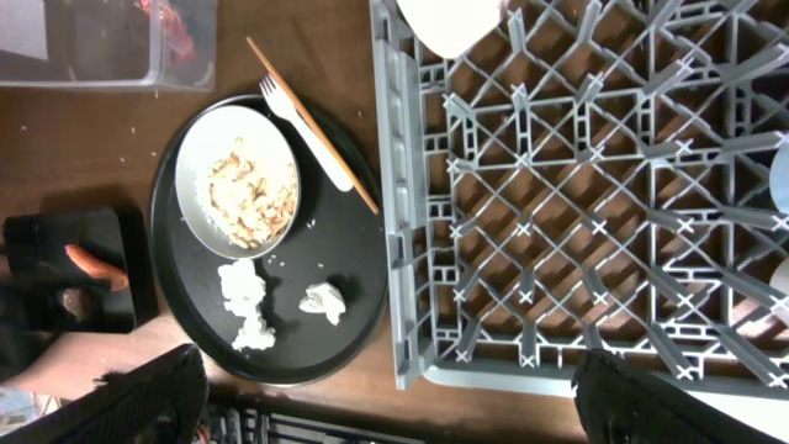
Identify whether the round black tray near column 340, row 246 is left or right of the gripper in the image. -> Left, as far as I can tell.
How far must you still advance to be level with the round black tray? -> That'd be 33.9 centimeters.
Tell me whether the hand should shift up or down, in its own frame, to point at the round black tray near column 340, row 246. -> The gripper should go down.
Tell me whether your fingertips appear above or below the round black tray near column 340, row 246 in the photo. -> In the photo, the fingertips are below the round black tray near column 340, row 246.
